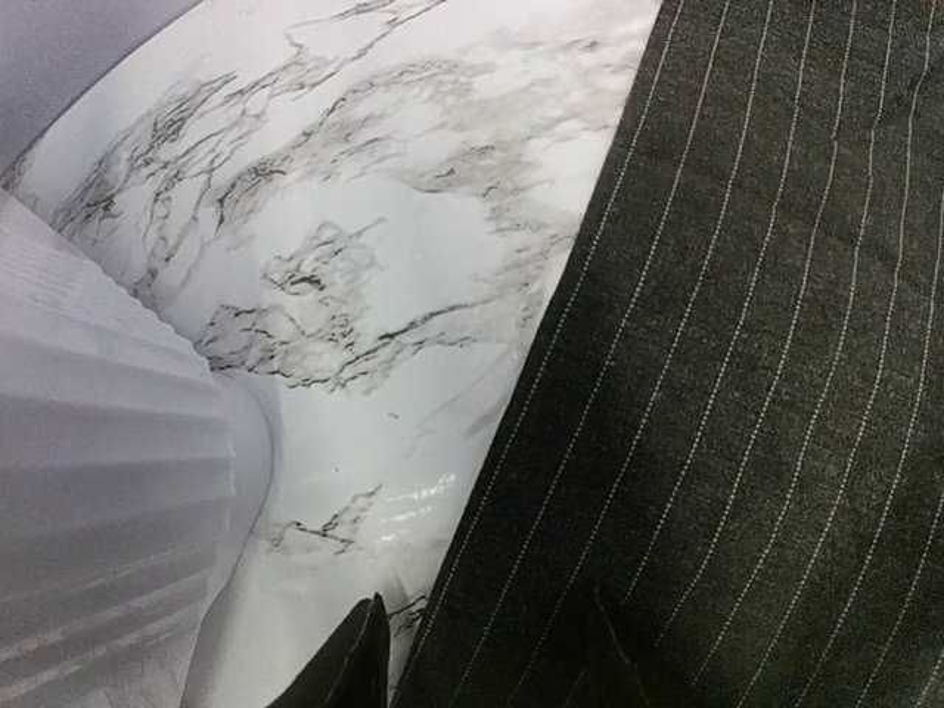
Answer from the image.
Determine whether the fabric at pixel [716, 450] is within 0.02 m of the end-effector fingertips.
no
